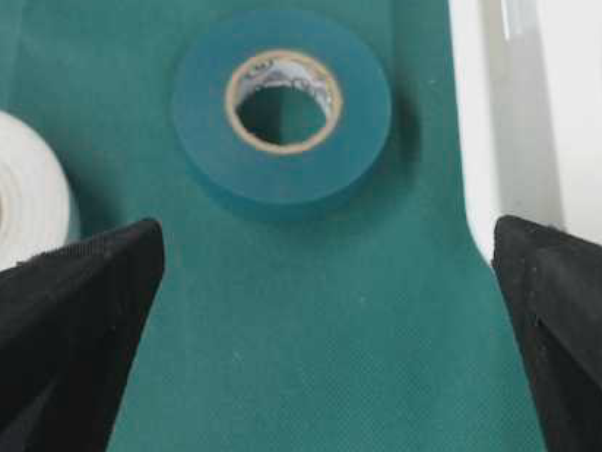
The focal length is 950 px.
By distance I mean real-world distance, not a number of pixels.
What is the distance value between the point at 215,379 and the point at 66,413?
162 millimetres

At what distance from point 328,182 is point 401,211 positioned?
1.17 inches

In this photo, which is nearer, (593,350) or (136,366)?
(593,350)

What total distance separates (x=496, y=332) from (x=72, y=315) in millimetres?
200

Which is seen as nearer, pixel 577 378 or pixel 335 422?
pixel 577 378

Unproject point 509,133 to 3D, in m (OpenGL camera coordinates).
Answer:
(0.070, 0.031, -0.317)

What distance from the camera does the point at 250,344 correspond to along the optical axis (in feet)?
0.96

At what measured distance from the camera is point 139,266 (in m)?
0.14

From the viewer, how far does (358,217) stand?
0.31 m

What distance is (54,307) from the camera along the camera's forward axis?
112mm

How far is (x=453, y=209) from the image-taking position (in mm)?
310

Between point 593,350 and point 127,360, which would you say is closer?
point 593,350

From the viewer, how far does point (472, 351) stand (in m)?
0.29

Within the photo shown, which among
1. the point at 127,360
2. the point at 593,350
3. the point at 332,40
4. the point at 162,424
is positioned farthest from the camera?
the point at 332,40

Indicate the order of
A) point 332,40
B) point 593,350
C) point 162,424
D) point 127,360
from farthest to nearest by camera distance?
point 332,40, point 162,424, point 127,360, point 593,350

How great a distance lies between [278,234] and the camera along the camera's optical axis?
30.5 cm

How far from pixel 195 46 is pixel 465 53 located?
0.09 metres

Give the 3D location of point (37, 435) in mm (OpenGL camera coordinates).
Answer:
(-34, -27, -125)

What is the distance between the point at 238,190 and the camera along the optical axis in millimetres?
292

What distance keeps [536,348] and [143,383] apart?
0.18m

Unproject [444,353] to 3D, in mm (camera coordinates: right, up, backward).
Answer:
(45, -40, -293)

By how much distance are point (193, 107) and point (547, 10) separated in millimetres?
132

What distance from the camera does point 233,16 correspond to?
1.031ft
